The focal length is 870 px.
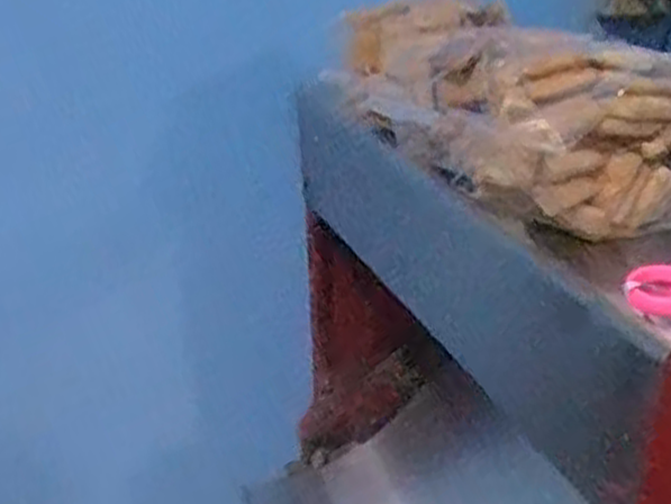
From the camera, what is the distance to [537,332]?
963 millimetres

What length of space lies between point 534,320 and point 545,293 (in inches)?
1.57

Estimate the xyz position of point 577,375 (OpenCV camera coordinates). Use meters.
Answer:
(0.271, 0.138, 0.979)

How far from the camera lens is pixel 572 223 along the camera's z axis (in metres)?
0.458

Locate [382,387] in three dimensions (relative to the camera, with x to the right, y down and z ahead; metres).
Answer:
(0.055, 0.156, 1.003)

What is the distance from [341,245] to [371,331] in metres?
0.119

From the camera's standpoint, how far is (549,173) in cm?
44.5

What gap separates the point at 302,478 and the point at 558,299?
0.373 metres

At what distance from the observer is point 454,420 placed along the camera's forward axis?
39.94 inches

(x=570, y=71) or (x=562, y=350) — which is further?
(x=562, y=350)

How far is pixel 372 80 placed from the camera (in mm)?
650

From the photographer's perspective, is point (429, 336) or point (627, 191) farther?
point (429, 336)

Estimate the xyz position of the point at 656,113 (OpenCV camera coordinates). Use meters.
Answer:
(0.164, -0.071, 0.447)

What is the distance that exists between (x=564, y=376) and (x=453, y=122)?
0.526 m

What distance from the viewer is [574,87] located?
0.452m

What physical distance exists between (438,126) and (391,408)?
1.743 ft

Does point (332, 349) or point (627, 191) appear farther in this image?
point (332, 349)

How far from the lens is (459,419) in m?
1.014

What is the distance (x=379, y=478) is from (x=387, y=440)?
70 mm

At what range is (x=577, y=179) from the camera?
45.1 cm

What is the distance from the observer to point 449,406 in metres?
1.010
